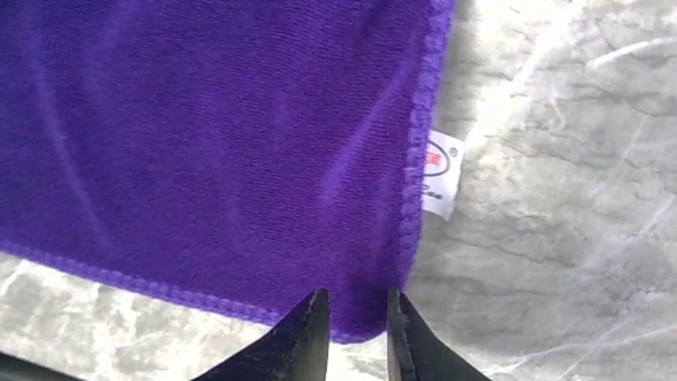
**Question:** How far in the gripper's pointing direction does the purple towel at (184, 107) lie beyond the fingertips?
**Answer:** 0.045 meters in the pointing direction.

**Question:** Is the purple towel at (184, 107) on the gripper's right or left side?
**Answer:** Going by the photo, left.

